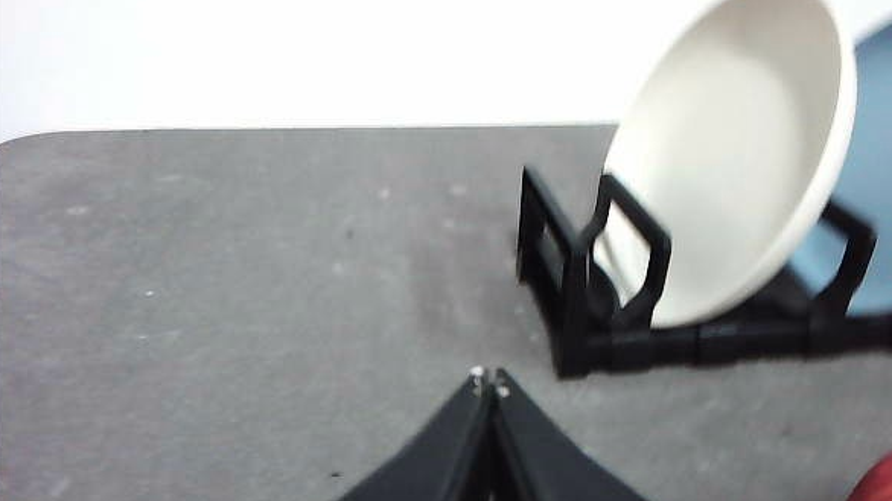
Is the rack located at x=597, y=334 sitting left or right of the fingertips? Hmm, right.
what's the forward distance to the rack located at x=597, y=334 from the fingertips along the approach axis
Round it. Approximately 23 centimetres.
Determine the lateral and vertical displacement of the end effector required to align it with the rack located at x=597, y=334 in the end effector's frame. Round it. The gripper should go 6 centimetres right and 10 centimetres down.
